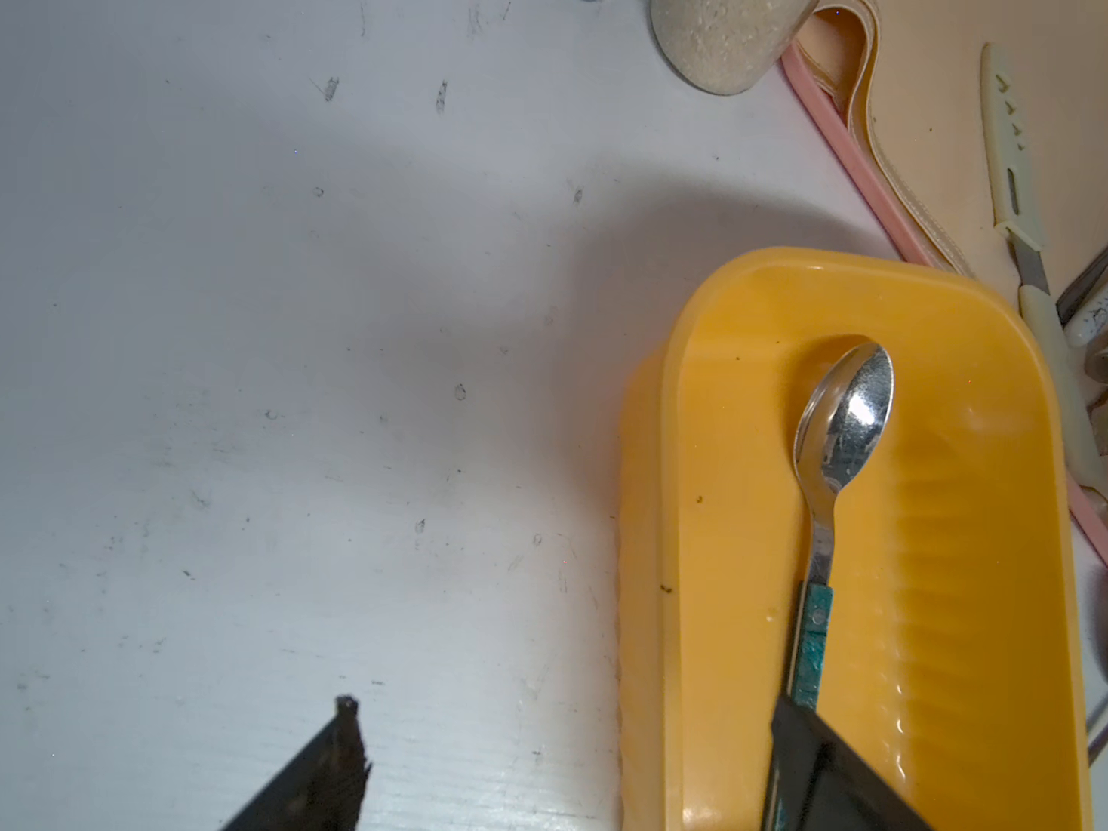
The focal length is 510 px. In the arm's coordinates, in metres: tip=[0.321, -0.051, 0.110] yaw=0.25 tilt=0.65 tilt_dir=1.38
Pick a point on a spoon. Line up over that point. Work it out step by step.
Spoon: at (847, 410)
Spot straight below the gripper: (485, 614)
Error right in the image ≈ 0.145 m
Error up in the image ≈ 0.075 m
Image right, in the arm's axes = (cos(yaw), sin(yaw)) = (cos(0.25), sin(0.25)) = (0.969, 0.247)
Image up, in the arm's axes = (-sin(yaw), cos(yaw)) = (-0.247, 0.969)
Move = error right × image right + error up × image up = 0.145 × (0.969, 0.247) + 0.075 × (-0.247, 0.969) = (0.122, 0.108) m
Target = tip + move = (0.321, -0.051) + (0.122, 0.108) = (0.443, 0.057) m
Length of the move = √(0.122² + 0.108²) = 0.163 m
Lined up before the move (within 0.02 m)? 0.163 ≥ 0.02, so no
